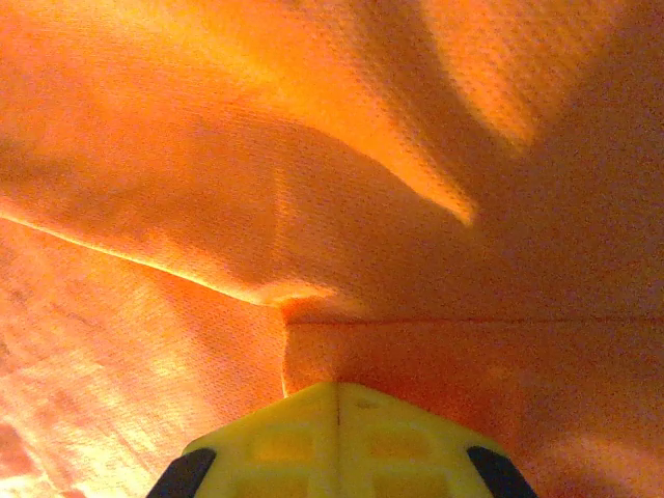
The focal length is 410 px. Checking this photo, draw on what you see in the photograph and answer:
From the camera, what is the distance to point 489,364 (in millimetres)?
88

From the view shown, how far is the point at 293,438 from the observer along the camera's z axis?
0.232 ft

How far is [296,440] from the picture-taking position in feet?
0.23

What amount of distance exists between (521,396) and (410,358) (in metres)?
0.03

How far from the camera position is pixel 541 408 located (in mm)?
85

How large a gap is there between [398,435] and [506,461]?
0.060 ft

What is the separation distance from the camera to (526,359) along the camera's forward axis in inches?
3.39

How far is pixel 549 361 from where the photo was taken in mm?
85

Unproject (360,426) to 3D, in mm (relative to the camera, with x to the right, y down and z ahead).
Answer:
(5, 30, 70)

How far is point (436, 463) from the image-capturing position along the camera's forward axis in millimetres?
59

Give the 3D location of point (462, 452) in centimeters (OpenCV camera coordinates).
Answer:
(1.9, 3.0, 6.1)

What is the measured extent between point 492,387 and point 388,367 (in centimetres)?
2.3

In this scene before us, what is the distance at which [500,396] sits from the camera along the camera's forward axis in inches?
3.45

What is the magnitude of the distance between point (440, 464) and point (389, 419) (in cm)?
1.5

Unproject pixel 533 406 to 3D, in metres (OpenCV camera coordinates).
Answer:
(0.043, 0.033, 0.086)

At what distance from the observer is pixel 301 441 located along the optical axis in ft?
0.23

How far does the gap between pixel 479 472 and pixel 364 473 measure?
16mm
